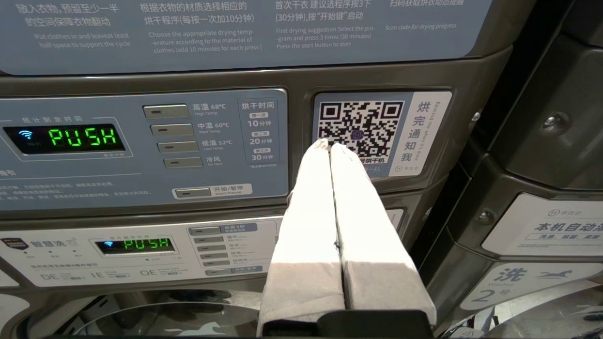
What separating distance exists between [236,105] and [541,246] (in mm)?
389

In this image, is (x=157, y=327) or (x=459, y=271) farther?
(x=157, y=327)

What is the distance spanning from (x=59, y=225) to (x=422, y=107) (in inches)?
12.41

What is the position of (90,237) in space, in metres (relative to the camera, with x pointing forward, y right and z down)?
(0.288, -0.194, 0.063)

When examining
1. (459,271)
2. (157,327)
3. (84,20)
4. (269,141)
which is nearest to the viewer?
(84,20)

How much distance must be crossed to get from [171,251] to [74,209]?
0.304ft

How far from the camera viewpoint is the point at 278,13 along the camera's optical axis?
170 millimetres

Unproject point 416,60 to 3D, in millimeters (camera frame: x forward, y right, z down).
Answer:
(202, 73, -69)

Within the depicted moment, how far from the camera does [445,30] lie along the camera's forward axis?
0.19m

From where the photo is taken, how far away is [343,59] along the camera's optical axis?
19.3cm

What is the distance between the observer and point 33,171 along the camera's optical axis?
0.741 ft

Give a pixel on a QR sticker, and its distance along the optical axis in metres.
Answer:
(361, 126), 0.236 metres

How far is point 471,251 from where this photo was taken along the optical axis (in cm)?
40.7

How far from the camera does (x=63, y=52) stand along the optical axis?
0.563ft

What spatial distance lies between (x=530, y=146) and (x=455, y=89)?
0.13 metres

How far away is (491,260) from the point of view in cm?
40.0

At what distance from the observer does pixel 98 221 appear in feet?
0.90

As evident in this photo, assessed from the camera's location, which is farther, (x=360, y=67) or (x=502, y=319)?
(x=502, y=319)
